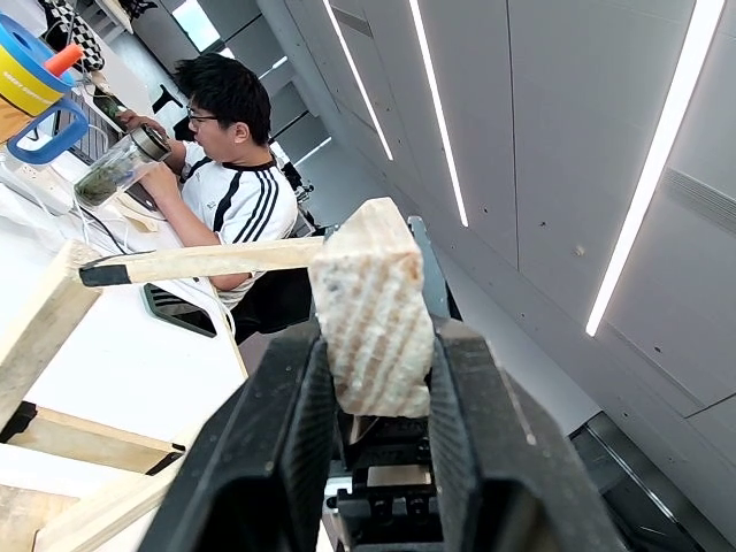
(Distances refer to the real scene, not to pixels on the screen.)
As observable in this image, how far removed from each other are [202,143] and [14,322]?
104.4cm

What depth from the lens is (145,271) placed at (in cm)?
13.1

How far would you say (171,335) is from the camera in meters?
0.63

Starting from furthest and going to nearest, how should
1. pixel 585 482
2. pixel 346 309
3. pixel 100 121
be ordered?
pixel 100 121 > pixel 346 309 > pixel 585 482

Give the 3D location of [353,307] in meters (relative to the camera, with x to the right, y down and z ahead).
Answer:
(-0.005, 0.001, 0.076)

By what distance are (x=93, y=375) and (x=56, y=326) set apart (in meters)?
0.34

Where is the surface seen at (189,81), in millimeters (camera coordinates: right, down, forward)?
(-497, -587, 929)

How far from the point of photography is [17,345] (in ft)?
0.55

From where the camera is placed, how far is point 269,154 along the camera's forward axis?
1.12 m

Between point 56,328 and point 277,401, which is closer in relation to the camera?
point 277,401

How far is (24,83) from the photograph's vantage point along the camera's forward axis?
0.35 metres

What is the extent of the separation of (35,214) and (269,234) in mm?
536

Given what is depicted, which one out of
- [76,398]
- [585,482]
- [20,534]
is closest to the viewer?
[585,482]

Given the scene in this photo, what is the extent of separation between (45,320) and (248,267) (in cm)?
11.9

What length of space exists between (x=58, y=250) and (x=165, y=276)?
0.56m

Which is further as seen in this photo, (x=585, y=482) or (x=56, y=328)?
(x=56, y=328)

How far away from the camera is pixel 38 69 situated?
0.35 metres

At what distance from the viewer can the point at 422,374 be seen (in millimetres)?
80

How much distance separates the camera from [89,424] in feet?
0.74

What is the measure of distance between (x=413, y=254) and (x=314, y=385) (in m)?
0.03

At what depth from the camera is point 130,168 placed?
66.2cm

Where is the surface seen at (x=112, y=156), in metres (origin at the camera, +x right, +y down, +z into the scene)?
(-0.490, -0.269, 0.648)

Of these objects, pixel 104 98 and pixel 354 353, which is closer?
pixel 354 353
